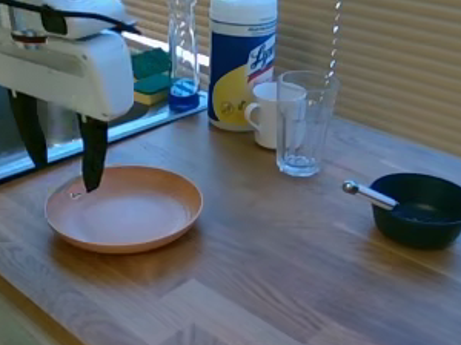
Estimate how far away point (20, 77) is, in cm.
61.5
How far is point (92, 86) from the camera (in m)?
0.550
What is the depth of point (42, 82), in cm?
59.5
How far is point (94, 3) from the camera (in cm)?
52.9
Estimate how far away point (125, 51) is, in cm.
54.8
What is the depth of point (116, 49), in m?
0.540
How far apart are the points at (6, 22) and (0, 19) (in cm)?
0.9
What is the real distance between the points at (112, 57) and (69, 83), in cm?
5.7
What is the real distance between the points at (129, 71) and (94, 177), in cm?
13.1
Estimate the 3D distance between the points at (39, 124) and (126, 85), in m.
0.159
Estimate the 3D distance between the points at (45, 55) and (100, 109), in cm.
8.2
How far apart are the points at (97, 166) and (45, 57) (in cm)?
12.0
